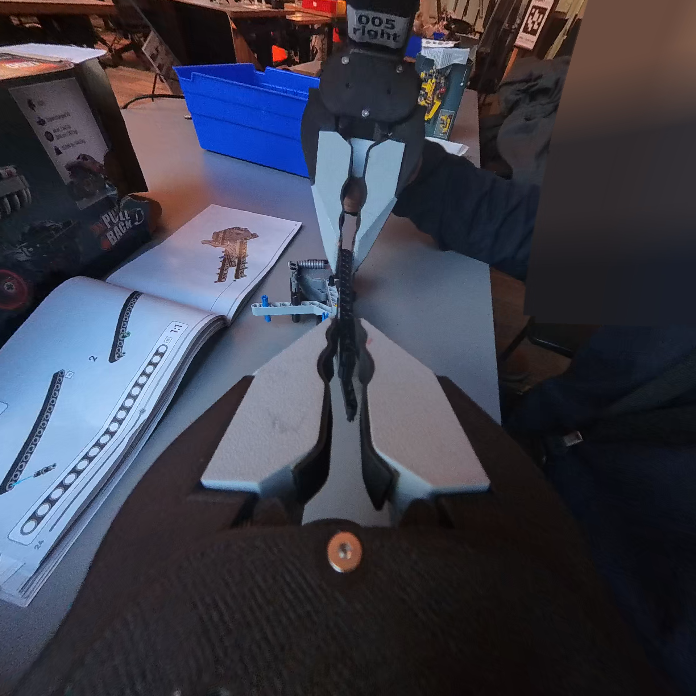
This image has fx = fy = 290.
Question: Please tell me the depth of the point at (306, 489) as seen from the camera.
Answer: It's about 7.3 cm away.

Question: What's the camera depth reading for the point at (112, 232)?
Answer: The camera is 28.0 cm from the point at (112, 232).

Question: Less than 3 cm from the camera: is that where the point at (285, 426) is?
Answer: No

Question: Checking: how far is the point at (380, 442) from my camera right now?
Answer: About 7.4 cm.

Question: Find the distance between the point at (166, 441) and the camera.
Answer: Maybe 19.1 cm.

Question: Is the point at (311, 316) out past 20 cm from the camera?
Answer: Yes

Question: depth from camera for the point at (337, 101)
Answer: That's 21.1 cm.

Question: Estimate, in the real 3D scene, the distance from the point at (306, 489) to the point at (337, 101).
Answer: It's about 25.4 cm.

